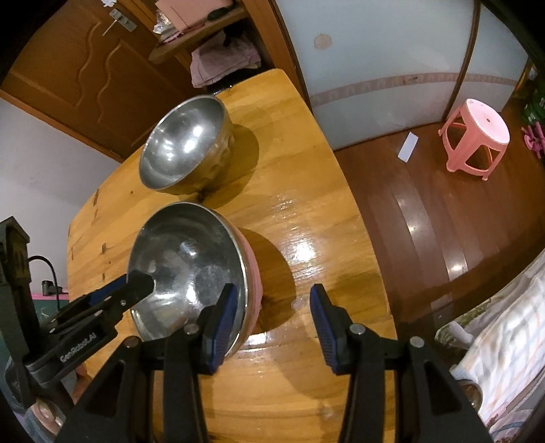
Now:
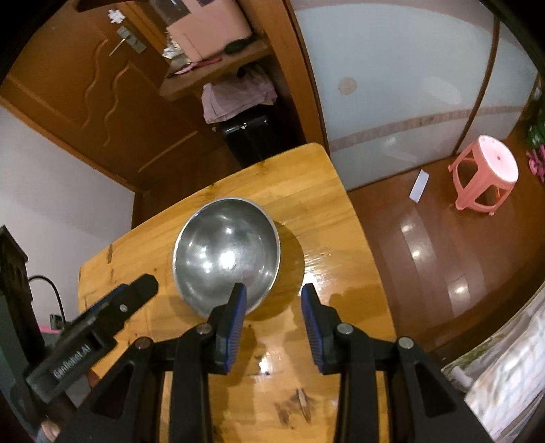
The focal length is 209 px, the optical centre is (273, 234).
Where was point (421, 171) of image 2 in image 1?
[410, 133]
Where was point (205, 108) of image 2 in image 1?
[193, 75]
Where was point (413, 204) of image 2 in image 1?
[402, 164]
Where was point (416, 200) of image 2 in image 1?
[405, 160]
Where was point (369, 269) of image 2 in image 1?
[321, 150]
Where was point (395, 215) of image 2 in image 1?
[385, 175]
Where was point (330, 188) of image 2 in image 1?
[285, 95]
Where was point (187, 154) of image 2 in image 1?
hidden
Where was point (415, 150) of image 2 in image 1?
[401, 110]
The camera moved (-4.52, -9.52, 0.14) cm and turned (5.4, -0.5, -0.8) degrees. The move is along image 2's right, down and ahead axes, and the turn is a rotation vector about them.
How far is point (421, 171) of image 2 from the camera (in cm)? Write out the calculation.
Same point in image 1: (410, 133)
Lens distortion: too large to triangulate
Depth ≈ 80.7 cm
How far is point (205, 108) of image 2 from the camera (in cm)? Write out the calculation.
Same point in image 1: (193, 75)
Lens distortion: too large to triangulate
Depth ≈ 66.3 cm
